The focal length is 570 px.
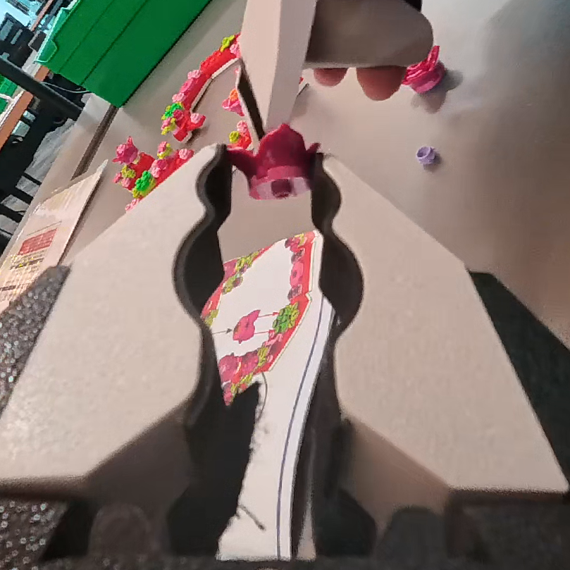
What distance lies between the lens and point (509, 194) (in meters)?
0.182

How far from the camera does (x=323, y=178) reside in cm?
11.9

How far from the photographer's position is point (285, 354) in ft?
0.722

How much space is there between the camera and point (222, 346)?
25.2 centimetres

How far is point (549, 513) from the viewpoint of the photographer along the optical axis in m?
0.066

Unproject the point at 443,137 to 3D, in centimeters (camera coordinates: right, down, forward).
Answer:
(6.0, -5.9, 21.5)

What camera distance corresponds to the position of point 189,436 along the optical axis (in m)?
0.073

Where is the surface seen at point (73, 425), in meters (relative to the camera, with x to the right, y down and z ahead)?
(-0.026, 0.016, 0.071)

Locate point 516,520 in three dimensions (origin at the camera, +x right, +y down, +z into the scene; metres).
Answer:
(0.024, 0.024, 0.065)

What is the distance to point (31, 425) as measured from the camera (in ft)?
0.232

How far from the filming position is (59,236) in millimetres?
540

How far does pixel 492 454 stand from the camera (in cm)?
7.1
